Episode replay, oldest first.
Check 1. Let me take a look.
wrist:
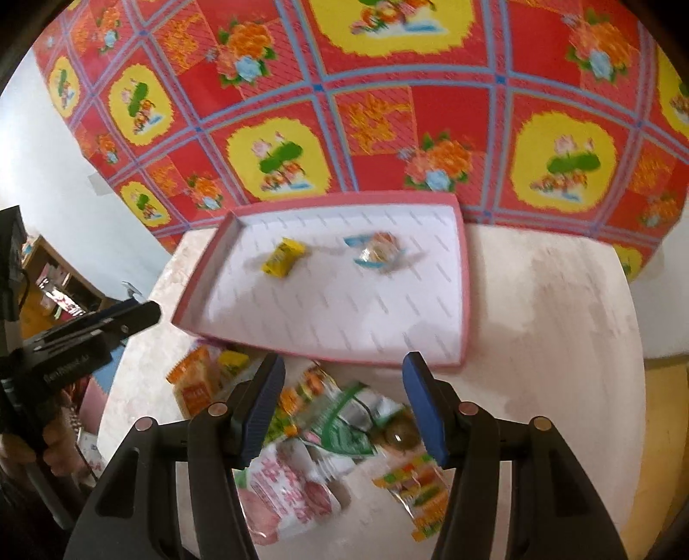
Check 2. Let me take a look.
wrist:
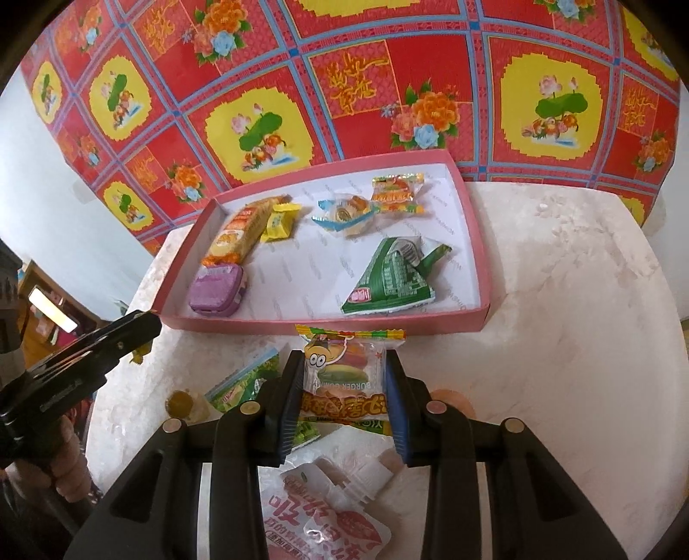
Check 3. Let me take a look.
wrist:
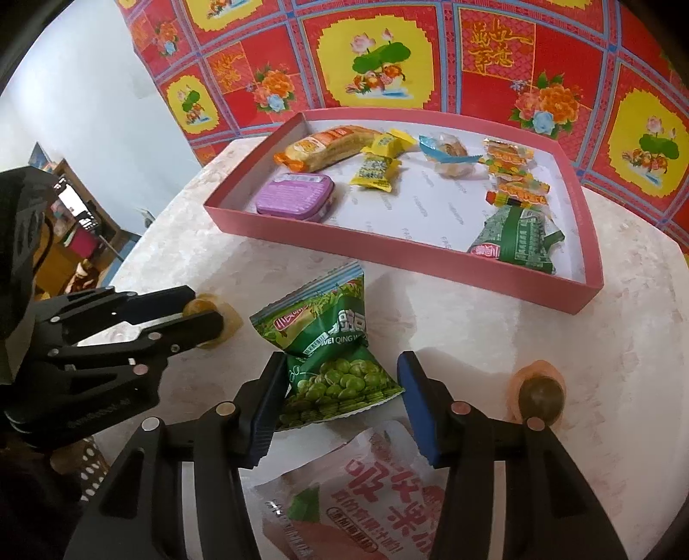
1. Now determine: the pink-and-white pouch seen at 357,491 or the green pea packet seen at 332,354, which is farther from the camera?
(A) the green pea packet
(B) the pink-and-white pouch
A
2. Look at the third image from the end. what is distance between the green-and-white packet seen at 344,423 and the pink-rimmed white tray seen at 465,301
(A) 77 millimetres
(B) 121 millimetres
B
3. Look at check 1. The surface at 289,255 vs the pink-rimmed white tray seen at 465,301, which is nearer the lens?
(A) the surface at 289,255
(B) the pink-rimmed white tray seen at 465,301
B
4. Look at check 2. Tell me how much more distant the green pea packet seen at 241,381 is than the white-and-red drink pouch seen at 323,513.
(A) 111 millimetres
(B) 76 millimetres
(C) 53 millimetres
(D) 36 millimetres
C
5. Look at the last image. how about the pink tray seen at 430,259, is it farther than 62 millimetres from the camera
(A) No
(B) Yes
B
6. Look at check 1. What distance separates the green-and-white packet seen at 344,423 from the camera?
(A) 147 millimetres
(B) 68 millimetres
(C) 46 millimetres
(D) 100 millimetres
A
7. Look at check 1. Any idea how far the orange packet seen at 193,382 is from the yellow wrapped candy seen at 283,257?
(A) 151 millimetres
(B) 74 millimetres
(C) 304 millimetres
A
